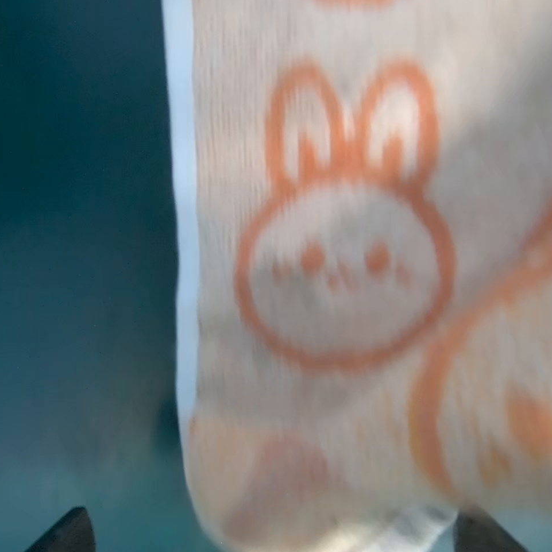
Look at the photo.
- tool-frame move to the towel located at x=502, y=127: 4.9 cm right; 7.8 cm up; 2.3 cm forward
